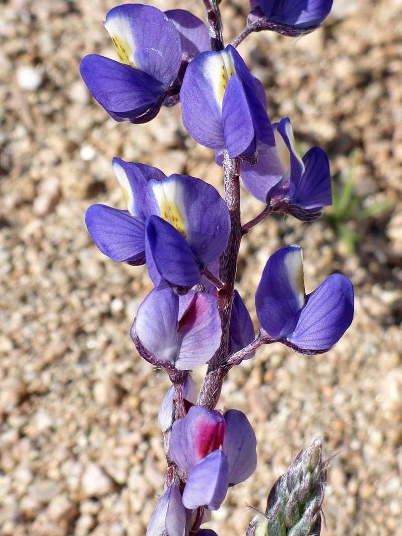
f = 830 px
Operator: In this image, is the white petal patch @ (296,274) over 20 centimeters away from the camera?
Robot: no
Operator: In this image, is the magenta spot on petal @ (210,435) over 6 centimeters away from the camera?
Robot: yes
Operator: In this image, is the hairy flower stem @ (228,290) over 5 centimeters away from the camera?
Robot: yes
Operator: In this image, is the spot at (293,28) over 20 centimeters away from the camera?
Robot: no
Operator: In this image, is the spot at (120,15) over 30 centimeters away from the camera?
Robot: no
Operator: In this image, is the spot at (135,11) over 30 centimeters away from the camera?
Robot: no
